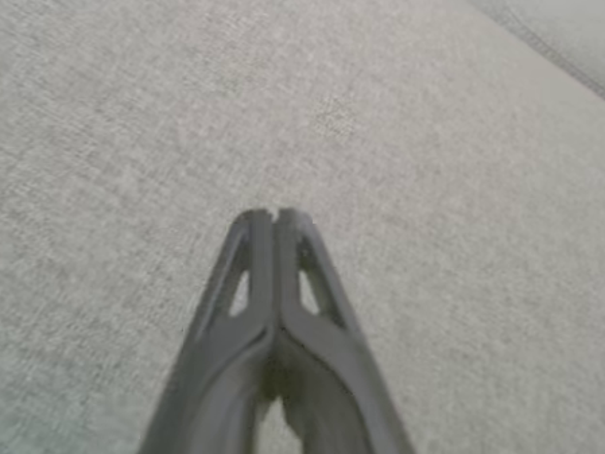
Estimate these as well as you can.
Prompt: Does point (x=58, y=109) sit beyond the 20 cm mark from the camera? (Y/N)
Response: N

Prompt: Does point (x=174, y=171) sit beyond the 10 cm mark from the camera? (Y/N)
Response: Y

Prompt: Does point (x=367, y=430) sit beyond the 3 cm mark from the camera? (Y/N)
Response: Y

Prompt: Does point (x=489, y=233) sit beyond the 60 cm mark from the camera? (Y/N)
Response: N

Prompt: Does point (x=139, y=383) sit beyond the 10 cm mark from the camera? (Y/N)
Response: Y

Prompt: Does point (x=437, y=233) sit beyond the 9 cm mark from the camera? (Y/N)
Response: Y

